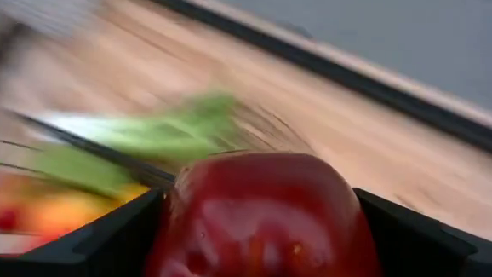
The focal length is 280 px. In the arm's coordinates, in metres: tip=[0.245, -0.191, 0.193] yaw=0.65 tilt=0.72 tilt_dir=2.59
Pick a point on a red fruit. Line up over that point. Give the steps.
Red fruit: at (264, 239)
Going straight down, the gripper lands at: (259, 197)
Offset right in the image ≈ 0.009 m
Offset up in the image ≈ -0.016 m
Image right, in the arm's axes = (cos(yaw), sin(yaw)) = (cos(0.65), sin(0.65)) = (0.796, 0.605)
Image up, in the arm's axes = (-sin(yaw), cos(yaw)) = (-0.605, 0.796)
Move = offset right × image right + offset up × image up = 0.009 × (0.796, 0.605) + (-0.016) × (-0.605, 0.796) = (0.017, -0.007) m
Target = tip + move = (0.245, -0.191) + (0.017, -0.007) = (0.262, -0.198) m
Distance to move = √(0.017² + (-0.007)²) = 0.018 m
Lined up before the move (within 0.02 m)? 0.018 < 0.02, so yes
